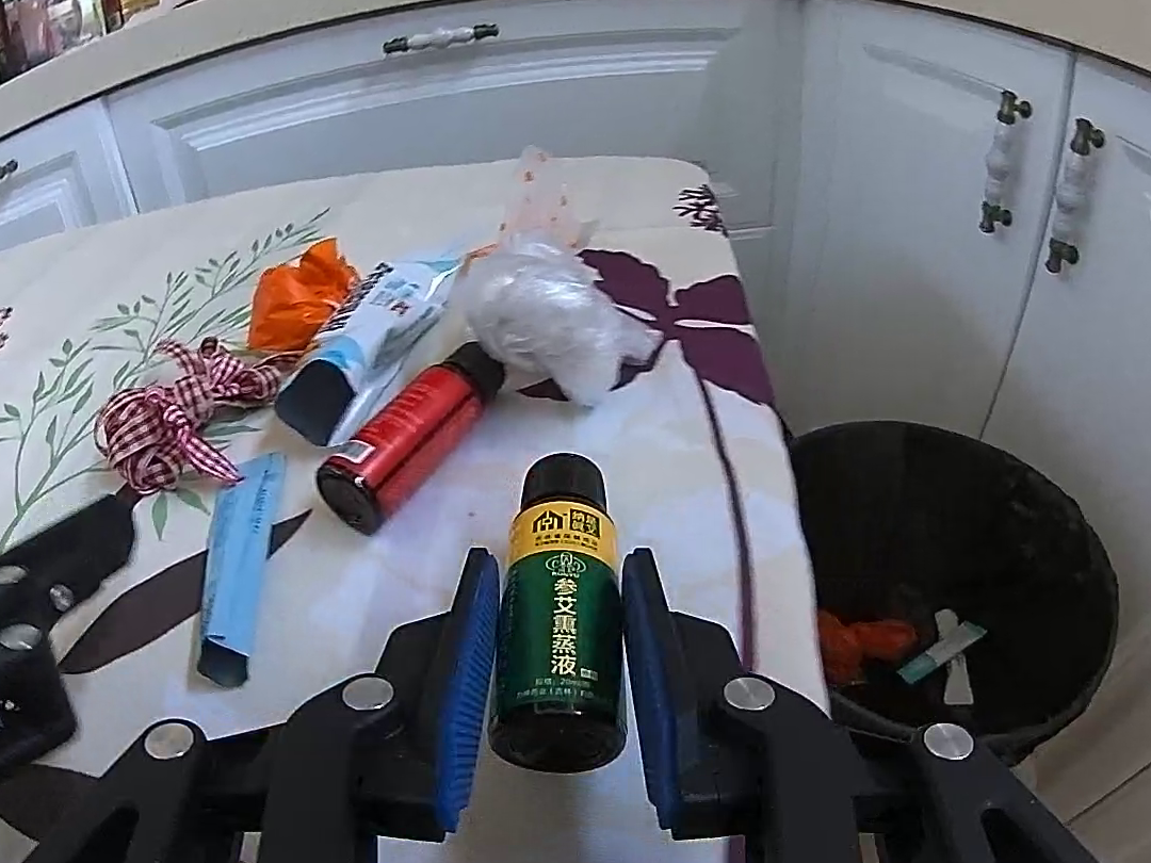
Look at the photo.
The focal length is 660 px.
**If some code reports x(the green-labelled bottle at (556, 717)) < x(the red bottle at (367, 476)) for this photo, which way across the image, right or left, does its x-axis run?**
left

**To crop this photo so the red bottle at (367, 476) stays in but the green-labelled bottle at (556, 717) is cut off, which side should I trim from, left or right?**
right

**If this photo were flipped upside down, would the green-labelled bottle at (556, 717) appear above the red bottle at (367, 476)?**
yes

